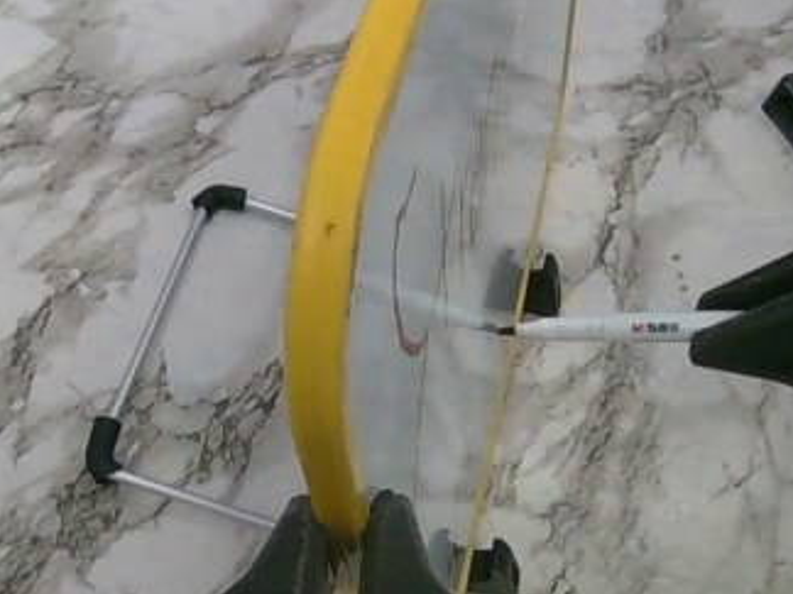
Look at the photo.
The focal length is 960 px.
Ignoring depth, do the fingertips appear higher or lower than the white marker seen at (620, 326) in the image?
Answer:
lower
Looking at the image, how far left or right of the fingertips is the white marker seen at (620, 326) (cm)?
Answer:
right 8.1
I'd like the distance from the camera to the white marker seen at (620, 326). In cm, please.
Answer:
31.8
